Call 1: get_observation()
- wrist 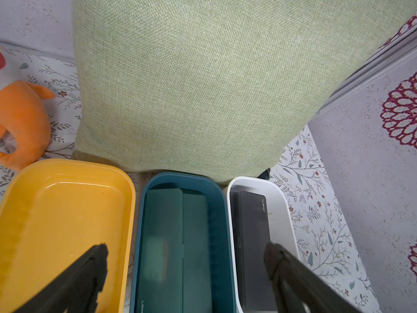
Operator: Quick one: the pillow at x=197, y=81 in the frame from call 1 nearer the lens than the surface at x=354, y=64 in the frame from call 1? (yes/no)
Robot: Yes.
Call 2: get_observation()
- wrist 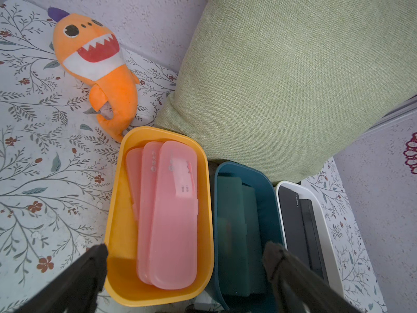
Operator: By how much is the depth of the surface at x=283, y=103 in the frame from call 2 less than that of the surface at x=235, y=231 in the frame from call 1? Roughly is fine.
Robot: 70 millimeters.
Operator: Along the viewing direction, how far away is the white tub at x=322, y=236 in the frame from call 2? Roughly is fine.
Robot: 446 millimeters.
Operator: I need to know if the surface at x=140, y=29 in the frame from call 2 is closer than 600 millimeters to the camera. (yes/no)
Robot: Yes.
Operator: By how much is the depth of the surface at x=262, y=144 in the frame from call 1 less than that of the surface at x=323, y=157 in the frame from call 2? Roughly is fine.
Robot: 87 millimeters.
